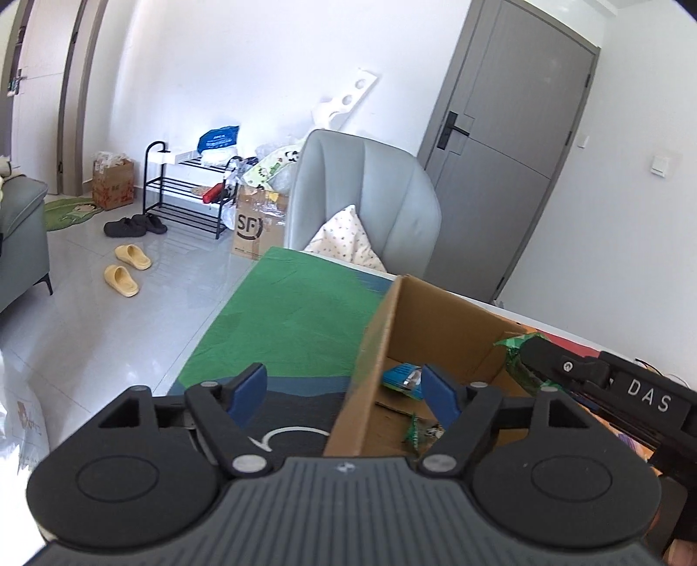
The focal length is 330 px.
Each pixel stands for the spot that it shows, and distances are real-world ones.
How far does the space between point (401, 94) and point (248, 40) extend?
97.0cm

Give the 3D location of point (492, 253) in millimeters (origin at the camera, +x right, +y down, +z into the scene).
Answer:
(961, -253, 1946)

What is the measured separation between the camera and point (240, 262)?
177.1 centimetres

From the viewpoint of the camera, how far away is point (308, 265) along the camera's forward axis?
48.0 centimetres

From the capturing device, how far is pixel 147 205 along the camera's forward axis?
193.7 cm

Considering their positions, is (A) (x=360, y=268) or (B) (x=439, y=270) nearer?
(A) (x=360, y=268)

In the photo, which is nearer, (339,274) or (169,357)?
(339,274)

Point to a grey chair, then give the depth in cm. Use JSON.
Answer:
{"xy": [366, 191], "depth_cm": 88.1}

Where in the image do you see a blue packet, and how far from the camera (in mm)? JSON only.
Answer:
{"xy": [402, 378], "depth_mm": 285}

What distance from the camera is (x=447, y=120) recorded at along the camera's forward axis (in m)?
1.573

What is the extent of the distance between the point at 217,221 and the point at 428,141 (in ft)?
4.362

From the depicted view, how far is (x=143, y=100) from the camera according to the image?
1.641 metres

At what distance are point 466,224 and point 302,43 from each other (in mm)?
1468

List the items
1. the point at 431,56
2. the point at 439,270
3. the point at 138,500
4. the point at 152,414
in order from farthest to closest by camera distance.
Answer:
the point at 439,270
the point at 431,56
the point at 152,414
the point at 138,500

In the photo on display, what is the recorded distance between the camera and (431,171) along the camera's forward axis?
1738mm

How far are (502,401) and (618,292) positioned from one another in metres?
1.401

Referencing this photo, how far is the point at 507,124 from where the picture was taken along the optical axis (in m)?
1.523

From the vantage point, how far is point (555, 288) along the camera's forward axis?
1450mm

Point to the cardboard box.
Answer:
(374, 370)

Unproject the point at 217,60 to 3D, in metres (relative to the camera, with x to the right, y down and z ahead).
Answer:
(-0.781, -1.420, 1.502)
